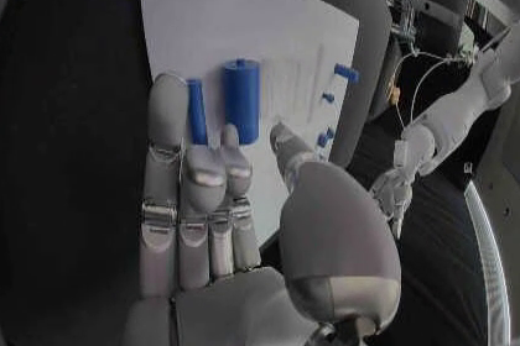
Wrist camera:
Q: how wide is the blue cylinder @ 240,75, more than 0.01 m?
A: yes
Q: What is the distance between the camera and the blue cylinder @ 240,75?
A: approximately 0.120 m
